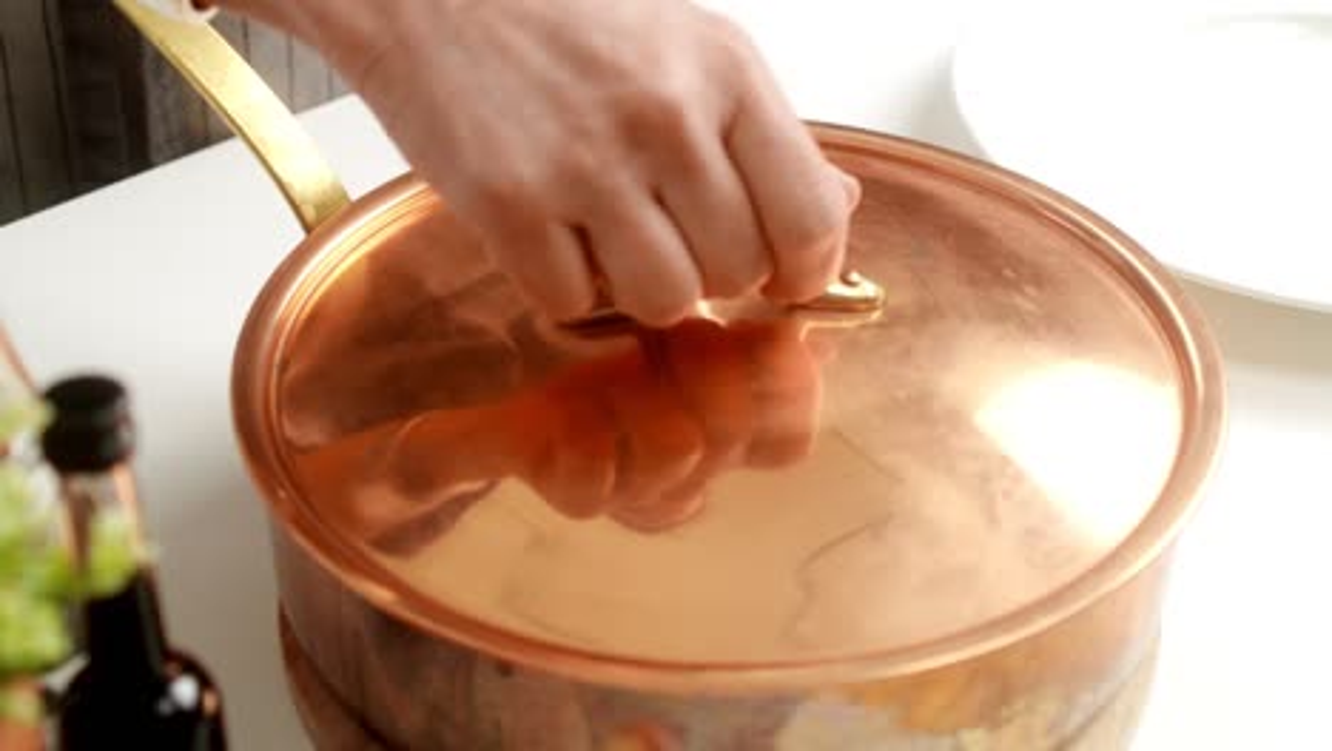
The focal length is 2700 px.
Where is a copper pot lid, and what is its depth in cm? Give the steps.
Location: (741, 436)
Edge pixels: (254, 453), (1219, 419)
Span in the image = √((1219 - 254)² + (453 - 419)²) = 966 px
True span ≈ 24.5 cm
Depth = focal length · true span / span in the image = 2700 · 24.5 / 966 = 68.5 cm
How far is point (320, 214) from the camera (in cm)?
75.8
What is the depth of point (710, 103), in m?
0.68
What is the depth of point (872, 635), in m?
0.62
